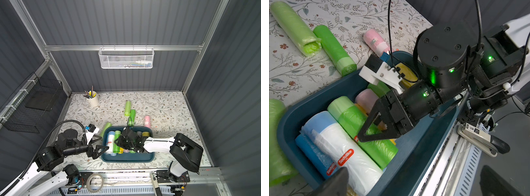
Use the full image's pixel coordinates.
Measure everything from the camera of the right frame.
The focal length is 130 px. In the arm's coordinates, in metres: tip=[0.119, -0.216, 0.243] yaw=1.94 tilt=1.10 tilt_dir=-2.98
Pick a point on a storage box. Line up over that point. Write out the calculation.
Storage box: pixel (408, 163)
Where the gripper would land: (378, 183)
Error right in the image ≈ 0.079 m
Error up in the image ≈ 0.041 m
Image right, in the arm's axes = (cos(yaw), sin(yaw)) = (cos(1.94), sin(1.94)) = (-0.361, 0.933)
Image up, in the arm's axes = (-sin(yaw), cos(yaw)) = (-0.933, -0.361)
Move = error right · image right + error up · image up = 0.079 · (-0.361, 0.933) + 0.041 · (-0.933, -0.361) = (-0.067, 0.059) m
New position = tip + move = (0.119, -0.216) + (-0.067, 0.059) = (0.052, -0.157) m
Distance to move = √((-0.067)² + 0.059²) = 0.089 m
Lined up before moving (within 0.02 m)? 0.089 ≥ 0.02, so no
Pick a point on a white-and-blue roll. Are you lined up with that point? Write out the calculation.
White-and-blue roll: pixel (346, 149)
Where the gripper would land: (378, 183)
Error right in the image ≈ -0.056 m
Error up in the image ≈ 0.042 m
Image right, in the arm's axes = (cos(yaw), sin(yaw)) = (cos(1.94), sin(1.94)) = (-0.361, 0.933)
Image up, in the arm's axes = (-sin(yaw), cos(yaw)) = (-0.933, -0.361)
Move = error right · image right + error up · image up = -0.056 · (-0.361, 0.933) + 0.042 · (-0.933, -0.361) = (-0.019, -0.067) m
New position = tip + move = (0.119, -0.216) + (-0.019, -0.067) = (0.100, -0.283) m
Distance to move = √((-0.019)² + (-0.067)²) = 0.070 m
Lined up (within 0.02 m)? 0.070 ≥ 0.02, so no
